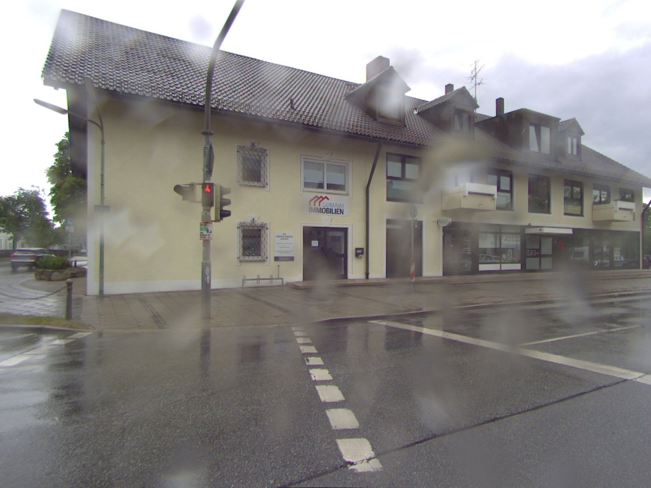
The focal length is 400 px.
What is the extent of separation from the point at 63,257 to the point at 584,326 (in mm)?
21125

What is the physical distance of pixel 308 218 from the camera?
16.2 meters

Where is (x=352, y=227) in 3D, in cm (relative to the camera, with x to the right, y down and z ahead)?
(114, -70, 1732)

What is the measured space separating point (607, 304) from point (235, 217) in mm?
12256

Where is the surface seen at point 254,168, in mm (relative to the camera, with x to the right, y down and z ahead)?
(-2766, -2852, 15677)

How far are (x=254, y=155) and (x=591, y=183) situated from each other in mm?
24133

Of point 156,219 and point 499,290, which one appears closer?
point 156,219

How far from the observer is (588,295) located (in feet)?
48.5

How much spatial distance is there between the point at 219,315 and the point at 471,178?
14482mm

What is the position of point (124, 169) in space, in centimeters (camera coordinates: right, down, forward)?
(-652, -233, 1293)

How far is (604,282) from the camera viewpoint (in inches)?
757

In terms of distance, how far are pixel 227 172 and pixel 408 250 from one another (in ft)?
23.3

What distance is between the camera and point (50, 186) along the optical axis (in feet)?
89.5

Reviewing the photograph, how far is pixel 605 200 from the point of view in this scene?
25706mm

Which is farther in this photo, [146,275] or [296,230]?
[296,230]

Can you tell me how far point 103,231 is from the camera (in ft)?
41.3

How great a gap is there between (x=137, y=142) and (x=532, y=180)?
23.0 metres

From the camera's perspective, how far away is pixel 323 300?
11326 millimetres

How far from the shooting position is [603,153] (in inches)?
1301

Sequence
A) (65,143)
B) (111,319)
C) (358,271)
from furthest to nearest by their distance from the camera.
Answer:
(65,143), (358,271), (111,319)

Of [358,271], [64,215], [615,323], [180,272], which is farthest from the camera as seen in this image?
[64,215]

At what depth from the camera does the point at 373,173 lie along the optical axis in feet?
58.6

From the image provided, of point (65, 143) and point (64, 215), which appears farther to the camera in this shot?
point (65, 143)
